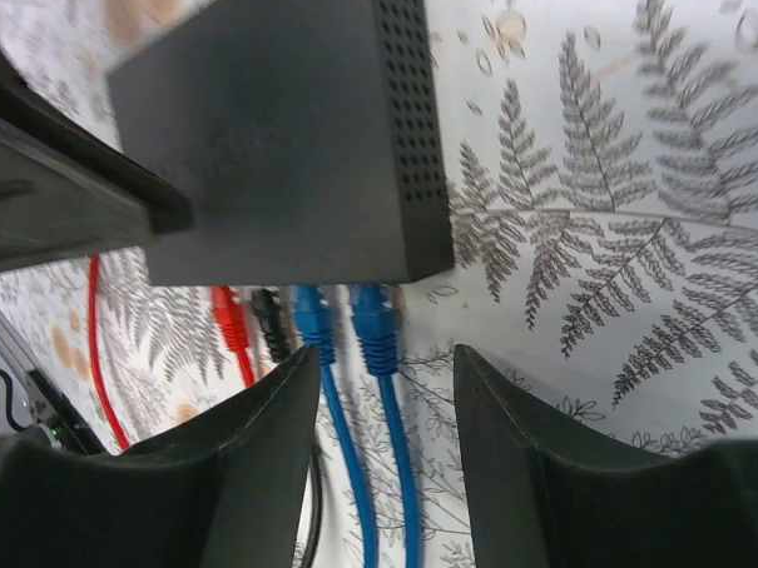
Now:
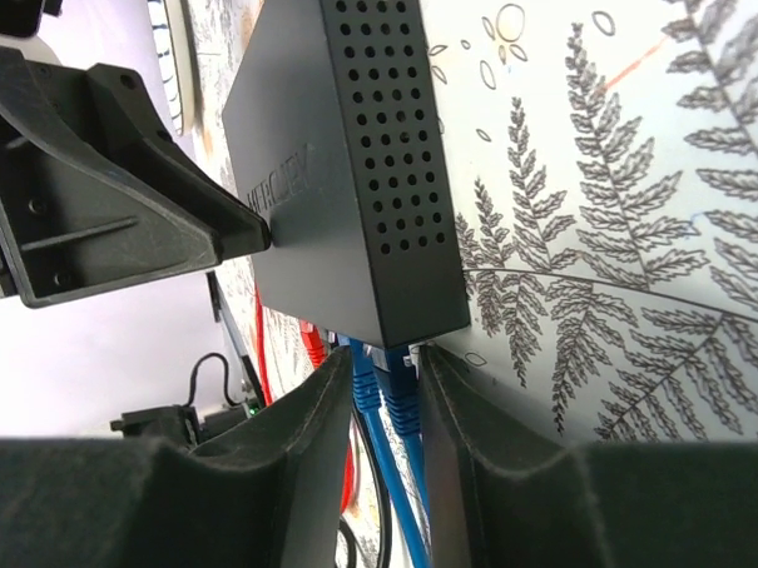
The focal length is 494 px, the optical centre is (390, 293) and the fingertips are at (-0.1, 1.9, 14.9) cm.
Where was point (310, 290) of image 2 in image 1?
[257, 257]
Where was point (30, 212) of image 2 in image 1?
out of view
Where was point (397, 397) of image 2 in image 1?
[380, 338]
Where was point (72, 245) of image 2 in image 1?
out of view
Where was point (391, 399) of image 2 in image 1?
[372, 341]
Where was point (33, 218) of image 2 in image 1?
out of view
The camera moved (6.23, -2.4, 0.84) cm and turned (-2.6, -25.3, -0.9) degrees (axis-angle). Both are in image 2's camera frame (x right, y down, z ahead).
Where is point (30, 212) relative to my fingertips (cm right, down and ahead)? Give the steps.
Match in image 1: out of view, so can't triangulate
Depth ≈ 18.9 cm
Right of the camera ≈ -14.0 cm
Down from the camera ≈ -3.2 cm
From the fingertips = (right, down, depth) - fingertips = (-14.0, -3.2, 18.9) - (-0.1, 1.9, 14.9) = (-13.9, -5.1, 4.0) cm
Between the fingers? no
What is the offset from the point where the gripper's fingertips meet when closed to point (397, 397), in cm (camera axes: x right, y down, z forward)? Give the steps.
Match in image 1: (380, 338)
Lens distortion: small
With the camera's turn undone = (380, 338) rotated by (2.6, 25.3, 0.9) degrees = (610, 320)
Disparity in x = 610 - 397 = 213 px
Pixels from centre = 610 - 390 = 220 px
Depth = (focal length × move right - pixels from centre × move ahead) / disparity = (494 × 6.23 - 220 × 0.84) / 213 = (3077.62 - 184.8) / 213 = 2892.82 / 213 = 13.6 cm
Right of the camera = (x - centre x) × depth / focal length = (397 - 390) × 13.6 / 494 = 0.2 cm
Down from the camera = (y - centre y) × depth / focal length = (397 - 293) × 13.6 / 494 = 2.9 cm
From the fingertips = (right, down, depth) - fingertips = (0.2, 2.9, 13.6) - (-0.1, 1.9, 14.9) = (0.3, 1.0, -1.3) cm
Between the fingers? yes
